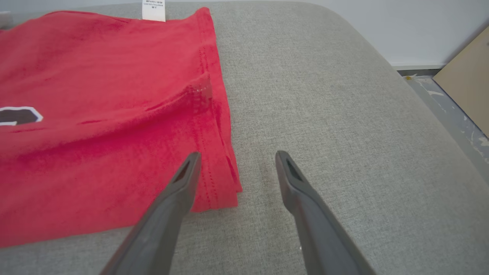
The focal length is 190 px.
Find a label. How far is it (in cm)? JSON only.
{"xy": [151, 14], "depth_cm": 21.5}
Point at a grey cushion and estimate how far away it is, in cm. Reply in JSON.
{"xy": [325, 105], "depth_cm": 18.3}
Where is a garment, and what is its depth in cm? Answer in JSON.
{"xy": [116, 76], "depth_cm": 16.3}
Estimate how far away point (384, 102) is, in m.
0.20
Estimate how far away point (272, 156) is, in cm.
14.8
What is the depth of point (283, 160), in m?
0.10
